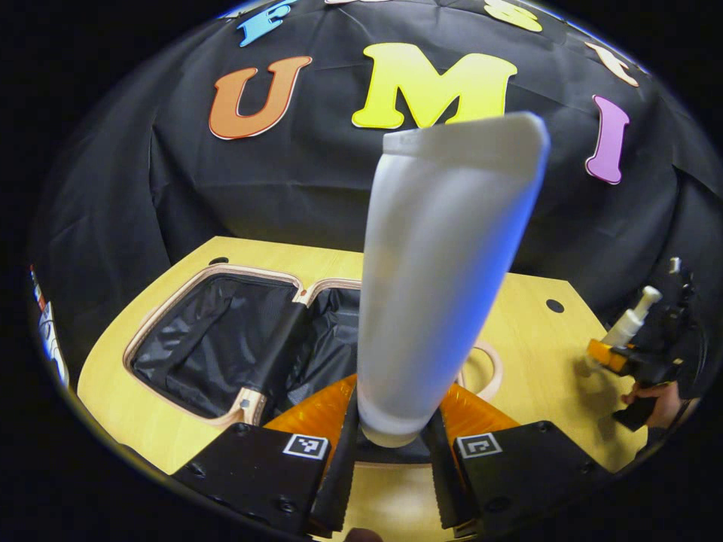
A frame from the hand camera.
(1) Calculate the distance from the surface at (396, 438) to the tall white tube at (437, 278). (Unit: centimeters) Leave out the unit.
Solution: 10.7
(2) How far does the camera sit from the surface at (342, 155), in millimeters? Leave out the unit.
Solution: 455
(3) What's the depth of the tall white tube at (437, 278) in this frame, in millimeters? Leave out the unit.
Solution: 54
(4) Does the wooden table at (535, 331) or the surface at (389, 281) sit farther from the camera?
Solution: wooden table at (535, 331)
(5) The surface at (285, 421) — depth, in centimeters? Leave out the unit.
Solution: 8.0
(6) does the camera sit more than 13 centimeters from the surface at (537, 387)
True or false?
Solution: true
